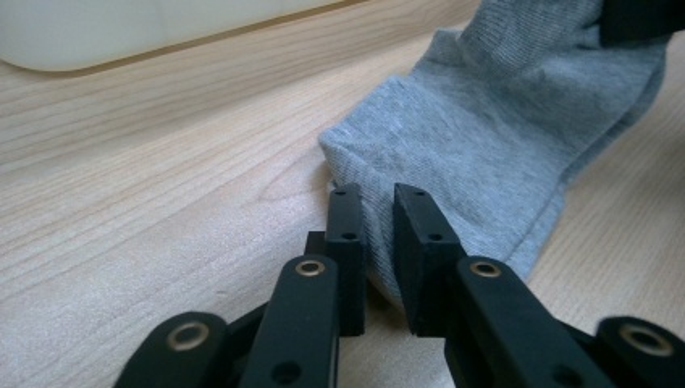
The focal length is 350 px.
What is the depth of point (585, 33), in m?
0.138
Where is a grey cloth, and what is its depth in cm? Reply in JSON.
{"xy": [482, 130], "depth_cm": 14.7}
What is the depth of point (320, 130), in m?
0.144
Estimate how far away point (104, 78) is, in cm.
13.7
